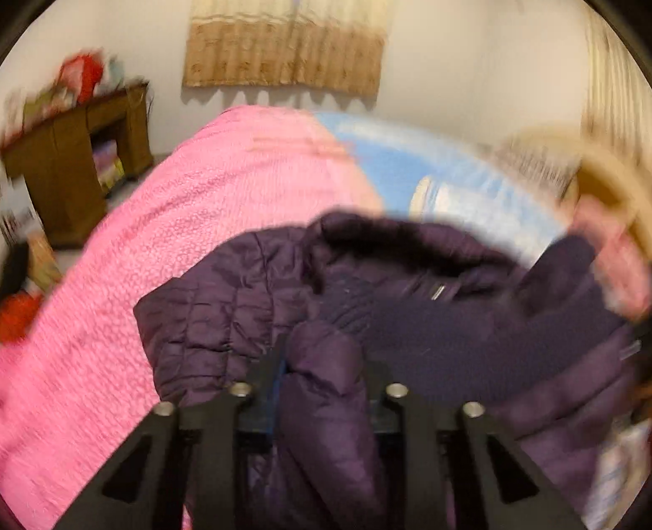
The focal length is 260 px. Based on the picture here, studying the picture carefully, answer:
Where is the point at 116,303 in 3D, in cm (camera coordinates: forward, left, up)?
(16.6, 18.1, -3.1)

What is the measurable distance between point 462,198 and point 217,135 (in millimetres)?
630

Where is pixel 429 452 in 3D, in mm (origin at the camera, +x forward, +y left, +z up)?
(50, -28, -48)

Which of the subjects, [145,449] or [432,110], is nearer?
[145,449]

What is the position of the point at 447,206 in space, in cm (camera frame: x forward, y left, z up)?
(45.6, -23.9, 11.8)

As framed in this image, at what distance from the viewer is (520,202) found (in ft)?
2.46

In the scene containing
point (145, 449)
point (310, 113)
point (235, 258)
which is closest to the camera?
point (145, 449)

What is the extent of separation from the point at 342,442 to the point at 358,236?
18.2 centimetres

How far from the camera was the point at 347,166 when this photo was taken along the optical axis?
1.637 feet

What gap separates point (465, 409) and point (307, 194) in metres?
0.34

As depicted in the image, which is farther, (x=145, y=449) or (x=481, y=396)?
(x=481, y=396)

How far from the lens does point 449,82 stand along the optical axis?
1.58 meters

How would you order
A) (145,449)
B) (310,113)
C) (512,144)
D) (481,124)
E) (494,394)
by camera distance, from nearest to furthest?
1. (145,449)
2. (494,394)
3. (310,113)
4. (512,144)
5. (481,124)

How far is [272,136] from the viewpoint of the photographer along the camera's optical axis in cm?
60.2

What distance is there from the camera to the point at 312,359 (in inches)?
3.92

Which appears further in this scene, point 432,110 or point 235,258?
point 432,110

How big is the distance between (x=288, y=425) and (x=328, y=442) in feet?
0.06

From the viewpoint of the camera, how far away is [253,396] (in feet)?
0.24

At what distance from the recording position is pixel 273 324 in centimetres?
17.3

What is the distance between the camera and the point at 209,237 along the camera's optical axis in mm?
252

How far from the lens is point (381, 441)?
0.06 m

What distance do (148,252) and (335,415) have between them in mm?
242

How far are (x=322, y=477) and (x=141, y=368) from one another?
0.483ft
